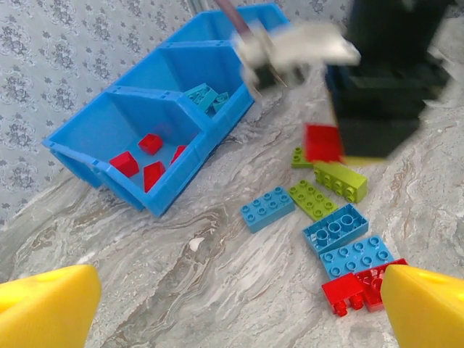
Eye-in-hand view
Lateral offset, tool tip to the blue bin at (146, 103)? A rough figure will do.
6 inches left
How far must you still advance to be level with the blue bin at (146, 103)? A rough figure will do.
16 inches
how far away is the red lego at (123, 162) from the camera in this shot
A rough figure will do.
19 inches
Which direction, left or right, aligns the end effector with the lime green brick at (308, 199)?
right
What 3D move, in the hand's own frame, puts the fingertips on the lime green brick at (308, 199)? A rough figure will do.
3 inches right, then 4 inches down, then 9 inches forward
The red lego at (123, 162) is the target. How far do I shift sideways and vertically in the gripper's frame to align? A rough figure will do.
8 inches left, then 5 inches down
